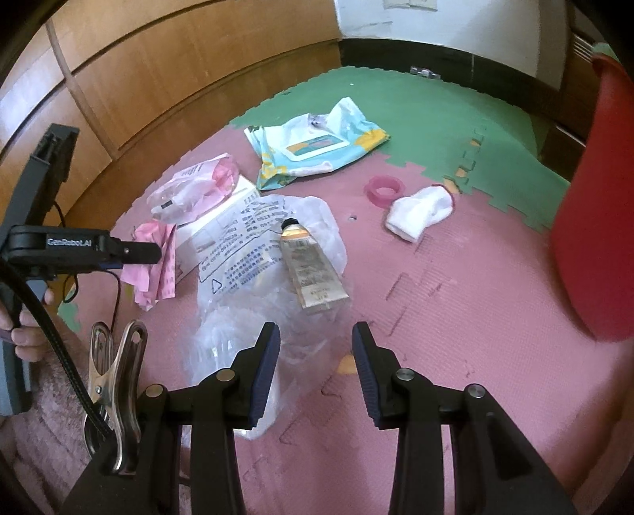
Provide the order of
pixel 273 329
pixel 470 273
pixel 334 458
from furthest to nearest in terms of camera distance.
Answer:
1. pixel 470 273
2. pixel 334 458
3. pixel 273 329

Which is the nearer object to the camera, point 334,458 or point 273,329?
point 273,329

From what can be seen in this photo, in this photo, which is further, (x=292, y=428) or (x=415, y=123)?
(x=415, y=123)

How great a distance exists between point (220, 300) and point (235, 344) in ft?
0.133

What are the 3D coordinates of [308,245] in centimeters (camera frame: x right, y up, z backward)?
(-0.7, 1.8, -21.7)

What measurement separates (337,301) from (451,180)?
243 millimetres

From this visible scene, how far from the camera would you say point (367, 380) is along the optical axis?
0.277 ft

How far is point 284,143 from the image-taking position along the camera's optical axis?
345mm

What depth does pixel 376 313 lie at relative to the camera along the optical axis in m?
0.213

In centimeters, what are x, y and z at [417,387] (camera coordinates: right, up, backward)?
(3.3, -4.0, -6.9)

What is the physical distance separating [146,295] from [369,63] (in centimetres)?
93.1

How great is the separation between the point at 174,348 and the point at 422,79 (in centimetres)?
88.1

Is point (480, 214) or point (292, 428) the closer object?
point (292, 428)

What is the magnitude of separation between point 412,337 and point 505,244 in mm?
162

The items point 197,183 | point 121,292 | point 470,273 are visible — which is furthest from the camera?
point 121,292

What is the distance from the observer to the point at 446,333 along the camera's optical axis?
190 millimetres

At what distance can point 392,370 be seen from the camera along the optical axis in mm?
81

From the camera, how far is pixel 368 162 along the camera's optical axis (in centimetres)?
32.5

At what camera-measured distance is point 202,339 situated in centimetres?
17.4

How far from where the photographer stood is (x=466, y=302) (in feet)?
0.654

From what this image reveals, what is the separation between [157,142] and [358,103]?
0.460 metres

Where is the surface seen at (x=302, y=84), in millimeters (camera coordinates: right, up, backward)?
(-44, 566, -604)

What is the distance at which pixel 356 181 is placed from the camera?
1.003 feet
